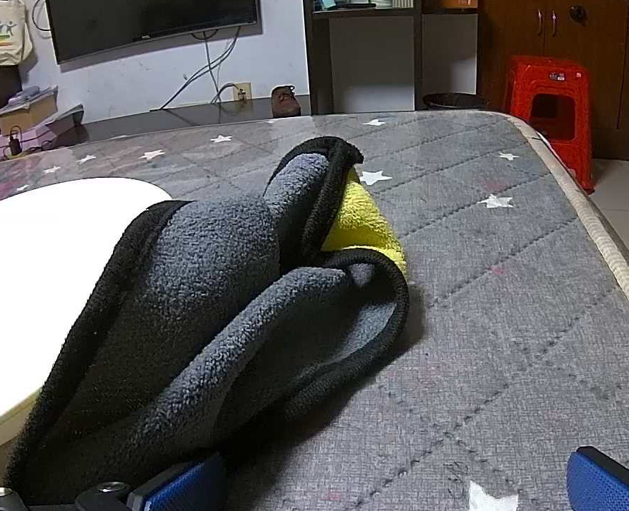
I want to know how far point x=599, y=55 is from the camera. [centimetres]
Roughly 190.3 centimetres.

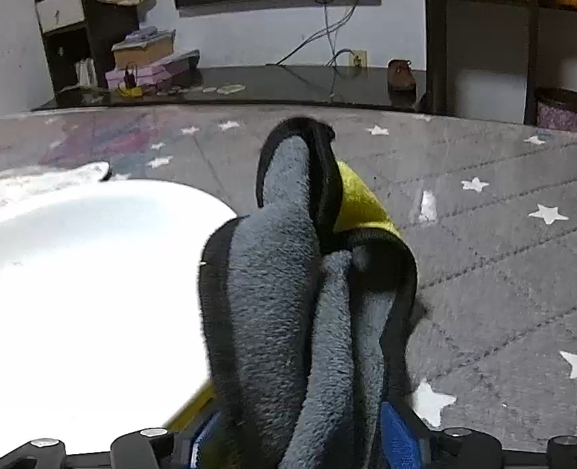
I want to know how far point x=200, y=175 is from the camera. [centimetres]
Roughly 39.5 centimetres.

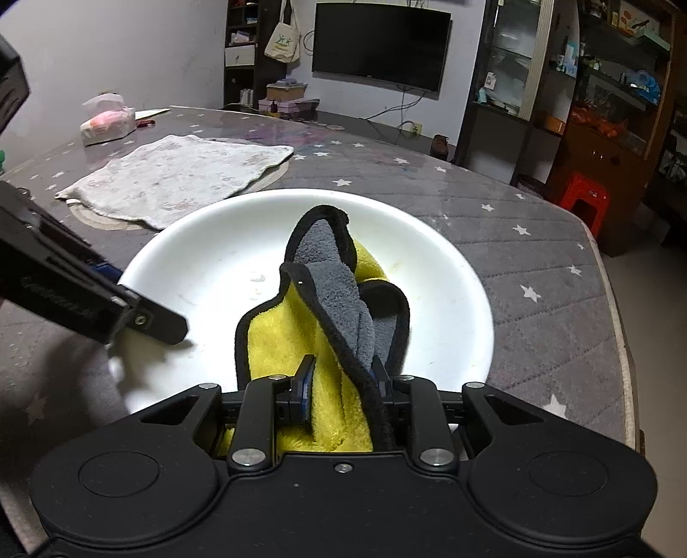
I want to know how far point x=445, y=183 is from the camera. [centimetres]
Roughly 43.8 centimetres.

